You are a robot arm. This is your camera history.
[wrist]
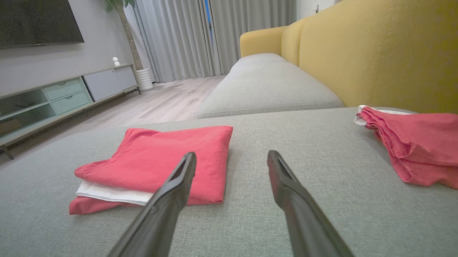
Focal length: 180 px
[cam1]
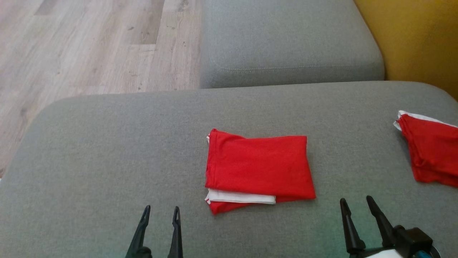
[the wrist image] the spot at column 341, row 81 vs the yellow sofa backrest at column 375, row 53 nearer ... the yellow sofa backrest at column 375, row 53
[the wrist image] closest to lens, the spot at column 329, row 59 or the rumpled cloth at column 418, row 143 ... the rumpled cloth at column 418, row 143
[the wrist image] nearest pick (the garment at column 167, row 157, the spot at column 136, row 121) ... the garment at column 167, row 157
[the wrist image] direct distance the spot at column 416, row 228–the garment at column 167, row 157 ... 288 millimeters
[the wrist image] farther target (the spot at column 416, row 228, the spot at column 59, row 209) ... the spot at column 59, row 209
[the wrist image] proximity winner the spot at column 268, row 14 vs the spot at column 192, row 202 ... the spot at column 192, row 202
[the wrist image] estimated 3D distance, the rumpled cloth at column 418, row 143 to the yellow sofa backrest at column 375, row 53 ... 408 millimeters
